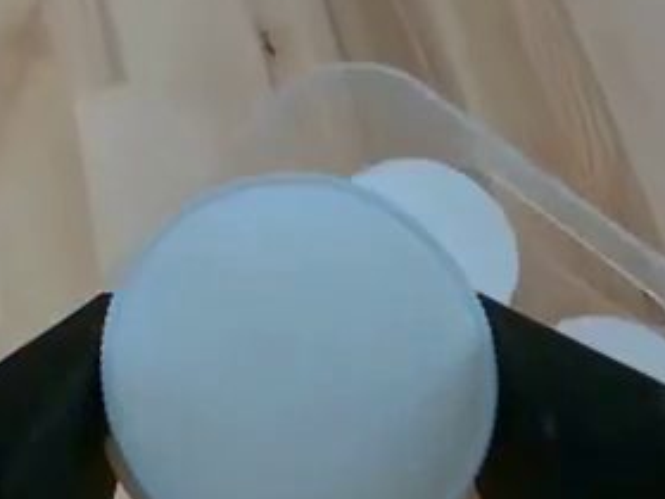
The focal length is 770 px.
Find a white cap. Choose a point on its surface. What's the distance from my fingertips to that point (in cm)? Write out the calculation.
Where the fingertips would meet: pixel (295, 326), depth ≈ 11.0 cm
White cap: pixel (300, 374), depth ≈ 8.7 cm
Ahead = object depth - fingertip depth = 8.7 - 11.0 = -2.3 cm
Right of the fingertips ≈ -0.2 cm
Down from the fingertips ≈ 0.1 cm
Distance = √(ahead² + right² + down²) = √((-2.3)² + (-0.2)² + 0.1²) = 2.3 cm
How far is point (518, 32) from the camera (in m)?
0.26
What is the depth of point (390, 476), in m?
0.08
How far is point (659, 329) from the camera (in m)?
0.23
